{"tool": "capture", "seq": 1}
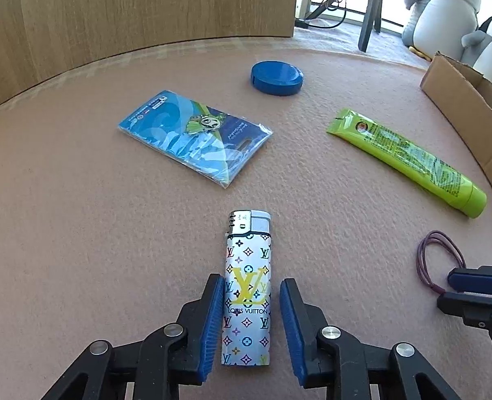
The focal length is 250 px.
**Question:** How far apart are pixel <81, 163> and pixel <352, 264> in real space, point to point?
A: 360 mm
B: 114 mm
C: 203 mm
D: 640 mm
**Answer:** C

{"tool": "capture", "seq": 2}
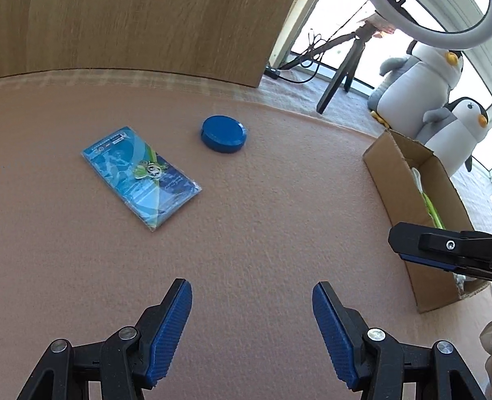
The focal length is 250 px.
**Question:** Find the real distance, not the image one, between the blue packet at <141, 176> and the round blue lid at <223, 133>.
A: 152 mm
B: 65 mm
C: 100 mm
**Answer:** C

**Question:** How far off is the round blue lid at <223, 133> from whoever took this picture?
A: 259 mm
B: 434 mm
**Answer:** A

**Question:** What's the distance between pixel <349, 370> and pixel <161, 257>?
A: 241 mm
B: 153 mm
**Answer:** B

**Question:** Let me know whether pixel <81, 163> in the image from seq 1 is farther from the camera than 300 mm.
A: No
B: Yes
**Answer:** A

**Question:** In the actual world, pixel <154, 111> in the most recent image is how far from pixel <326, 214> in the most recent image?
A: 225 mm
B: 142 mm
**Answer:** A

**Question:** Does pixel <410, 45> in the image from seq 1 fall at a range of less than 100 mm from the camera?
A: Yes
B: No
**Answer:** B

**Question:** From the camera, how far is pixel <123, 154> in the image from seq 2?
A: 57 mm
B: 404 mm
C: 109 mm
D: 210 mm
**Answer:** D

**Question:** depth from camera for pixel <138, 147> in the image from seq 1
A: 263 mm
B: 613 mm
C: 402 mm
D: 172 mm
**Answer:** D

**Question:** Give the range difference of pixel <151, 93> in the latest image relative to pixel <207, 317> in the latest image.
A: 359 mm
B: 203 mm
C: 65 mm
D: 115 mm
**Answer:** D

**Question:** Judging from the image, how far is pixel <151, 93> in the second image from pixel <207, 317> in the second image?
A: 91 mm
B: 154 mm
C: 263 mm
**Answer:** C

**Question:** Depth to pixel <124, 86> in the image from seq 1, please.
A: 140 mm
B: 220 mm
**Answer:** B

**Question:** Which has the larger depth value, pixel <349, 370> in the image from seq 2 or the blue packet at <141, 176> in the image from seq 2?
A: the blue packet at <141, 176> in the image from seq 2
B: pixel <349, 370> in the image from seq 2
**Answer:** A

